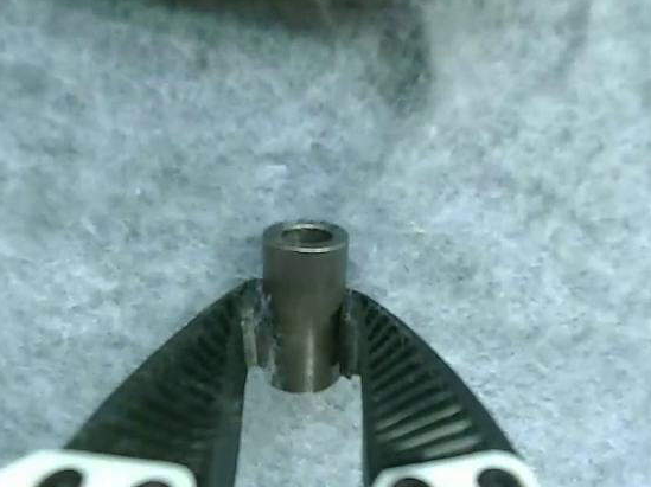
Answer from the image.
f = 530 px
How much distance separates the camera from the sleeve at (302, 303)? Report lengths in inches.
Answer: 4.3
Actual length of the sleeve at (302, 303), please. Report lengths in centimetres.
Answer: 3.7
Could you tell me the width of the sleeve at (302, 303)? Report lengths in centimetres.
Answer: 2.3
